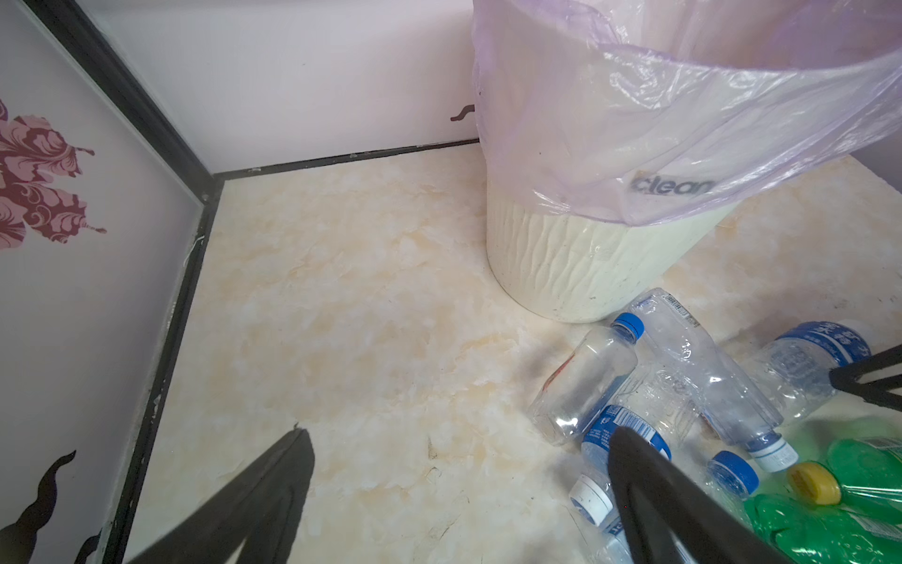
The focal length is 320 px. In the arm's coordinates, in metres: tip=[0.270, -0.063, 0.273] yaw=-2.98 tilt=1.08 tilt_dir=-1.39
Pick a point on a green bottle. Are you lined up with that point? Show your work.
Green bottle: pixel (819, 535)
Spot straight below the gripper: (463, 490)
Offset right in the image ≈ 0.282 m
Offset up in the image ≈ -0.032 m
Image right, in the arm's axes = (cos(yaw), sin(yaw)) = (cos(-2.98), sin(-2.98)) = (-0.987, -0.161)
Image up, in the arm's axes = (-sin(yaw), cos(yaw)) = (0.161, -0.987)
Move = offset right * image right + offset up * image up = 0.282 * (-0.987, -0.161) + (-0.032) * (0.161, -0.987) = (-0.283, -0.014) m
Target = tip + move = (0.270, -0.063) + (-0.283, -0.014) = (-0.013, -0.077) m
Length of the move = sqrt((-0.283)^2 + (-0.014)^2) = 0.283 m
Lined up (within 0.02 m)? 0.283 >= 0.02, so no
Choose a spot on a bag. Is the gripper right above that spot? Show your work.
Bag: pixel (653, 108)
Spot straight below the gripper: (463, 490)
Offset right in the image ≈ 0.099 m
Offset up in the image ≈ 0.137 m
Image right, in the arm's axes = (cos(yaw), sin(yaw)) = (cos(-2.98), sin(-2.98)) = (-0.987, -0.161)
Image up, in the arm's axes = (-sin(yaw), cos(yaw)) = (0.161, -0.987)
Move = offset right * image right + offset up * image up = 0.099 * (-0.987, -0.161) + 0.137 * (0.161, -0.987) = (-0.076, -0.151) m
Target = tip + move = (0.270, -0.063) + (-0.076, -0.151) = (0.194, -0.214) m
Length of the move = sqrt((-0.076)^2 + (-0.151)^2) = 0.169 m
Lined up (within 0.02 m)? 0.169 >= 0.02, so no
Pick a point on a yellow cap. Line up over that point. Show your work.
Yellow cap: pixel (815, 486)
Spot straight below the gripper: (463, 490)
Offset right in the image ≈ 0.308 m
Offset up in the image ≈ -0.001 m
Image right, in the arm's axes = (cos(yaw), sin(yaw)) = (cos(-2.98), sin(-2.98)) = (-0.987, -0.161)
Image up, in the arm's axes = (-sin(yaw), cos(yaw)) = (0.161, -0.987)
Move = offset right * image right + offset up * image up = 0.308 * (-0.987, -0.161) + (-0.001) * (0.161, -0.987) = (-0.304, -0.049) m
Target = tip + move = (0.270, -0.063) + (-0.304, -0.049) = (-0.034, -0.112) m
Length of the move = sqrt((-0.304)^2 + (-0.049)^2) = 0.308 m
Lined up already (within 0.02 m)? 0.308 >= 0.02, so no
